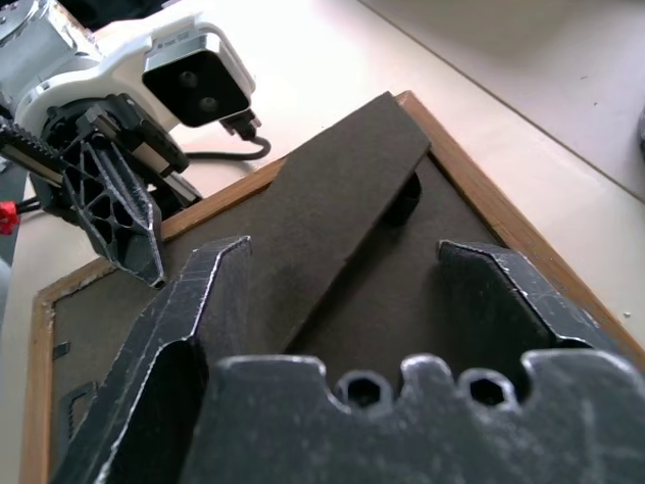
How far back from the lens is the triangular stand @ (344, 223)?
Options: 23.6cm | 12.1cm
12.1cm
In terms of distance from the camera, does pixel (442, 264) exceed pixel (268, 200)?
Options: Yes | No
No
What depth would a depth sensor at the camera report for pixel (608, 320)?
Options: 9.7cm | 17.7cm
9.7cm
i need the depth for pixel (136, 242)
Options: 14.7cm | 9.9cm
14.7cm
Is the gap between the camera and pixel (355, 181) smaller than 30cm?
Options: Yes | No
Yes
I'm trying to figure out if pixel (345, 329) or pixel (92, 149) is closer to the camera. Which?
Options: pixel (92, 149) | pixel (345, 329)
pixel (345, 329)
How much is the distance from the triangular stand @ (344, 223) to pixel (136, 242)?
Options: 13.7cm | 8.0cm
8.0cm
